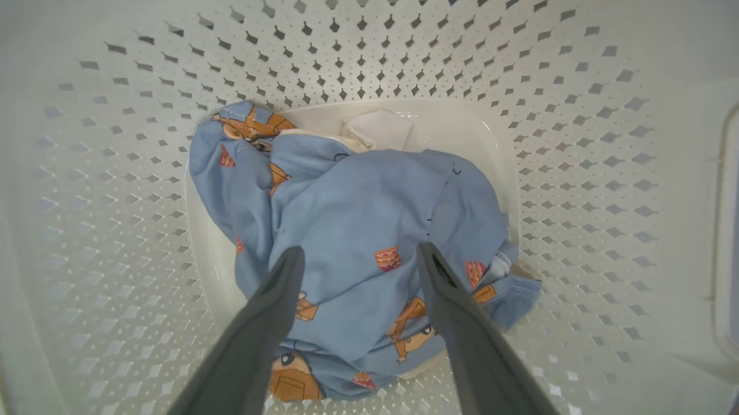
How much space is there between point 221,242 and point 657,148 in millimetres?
229

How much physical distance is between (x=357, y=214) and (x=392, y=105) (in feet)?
0.249

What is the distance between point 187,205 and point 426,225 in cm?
14.9

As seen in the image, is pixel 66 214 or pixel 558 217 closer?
pixel 66 214

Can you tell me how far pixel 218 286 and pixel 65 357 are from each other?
0.082m

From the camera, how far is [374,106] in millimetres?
172

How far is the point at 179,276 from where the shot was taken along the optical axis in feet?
0.571

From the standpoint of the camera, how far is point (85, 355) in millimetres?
116

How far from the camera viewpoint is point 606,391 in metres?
0.126

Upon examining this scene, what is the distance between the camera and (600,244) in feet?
0.446

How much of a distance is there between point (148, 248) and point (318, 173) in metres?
0.107

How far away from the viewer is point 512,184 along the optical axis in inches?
7.08

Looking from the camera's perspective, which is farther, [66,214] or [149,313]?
[149,313]

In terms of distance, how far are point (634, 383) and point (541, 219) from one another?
87 millimetres

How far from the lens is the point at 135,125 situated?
0.125m

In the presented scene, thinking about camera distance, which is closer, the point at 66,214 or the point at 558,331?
the point at 66,214

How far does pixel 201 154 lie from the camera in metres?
0.157

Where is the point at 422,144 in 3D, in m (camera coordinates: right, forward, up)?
(0.035, 0.184, 0.038)

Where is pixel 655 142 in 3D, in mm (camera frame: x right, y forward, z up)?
(107, 100, 22)

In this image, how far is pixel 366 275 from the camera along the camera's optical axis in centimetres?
14.1

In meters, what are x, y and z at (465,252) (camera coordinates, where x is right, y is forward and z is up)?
(0.055, 0.161, -0.029)
